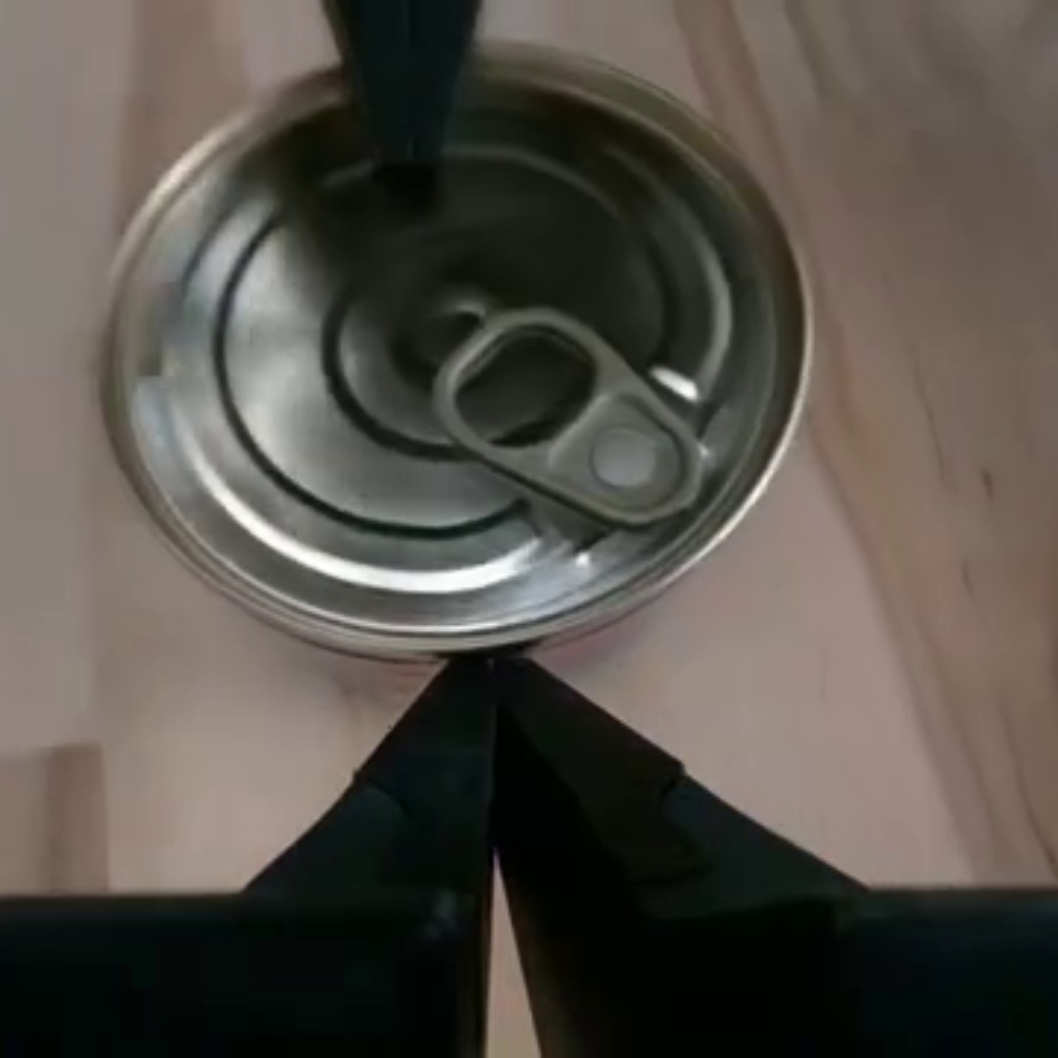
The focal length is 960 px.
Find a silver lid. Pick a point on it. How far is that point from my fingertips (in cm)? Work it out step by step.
Where the fingertips would meet: pixel (505, 696), depth ~ 10.9 cm
Silver lid: pixel (401, 539), depth ~ 11.7 cm
Ahead = object depth - fingertip depth = 11.7 - 10.9 = 0.8 cm
Right of the fingertips ~ -1.2 cm
Down from the fingertips ~ -1.8 cm
Straight-line distance = sqrt(ahead**2 + right**2 + down**2) = sqrt(0.8**2 + (-1.2)**2 + (-1.8)**2) = 2.3 cm
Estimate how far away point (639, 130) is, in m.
0.123
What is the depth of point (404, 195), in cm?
12.6
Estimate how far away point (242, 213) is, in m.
0.126
